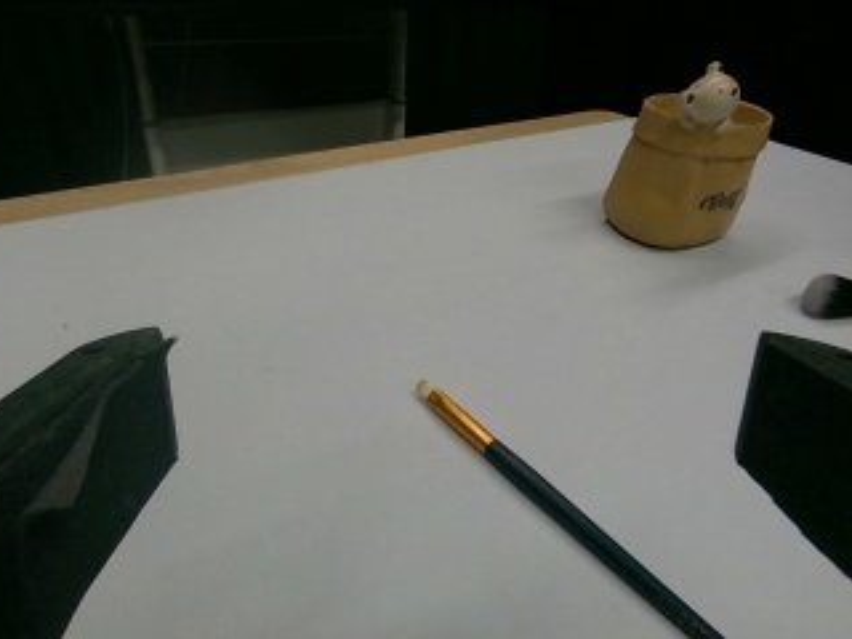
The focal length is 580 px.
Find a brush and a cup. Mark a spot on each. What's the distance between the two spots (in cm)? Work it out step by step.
Brush: at (837, 299), depth ≈ 29.8 cm
Cup: at (685, 169), depth ≈ 33.3 cm
Gap in the image plane ≈ 9.9 cm
Depth gap = 33.3 − 29.8 = 3.5 cm
Distance = √(gap in the image plane² + depth gap²) = √(9.9² + 3.5²) = 10.5 cm
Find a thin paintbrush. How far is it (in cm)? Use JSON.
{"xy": [464, 424], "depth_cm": 22.3}
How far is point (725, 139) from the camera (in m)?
0.323
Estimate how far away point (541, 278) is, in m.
0.329
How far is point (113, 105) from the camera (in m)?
1.491
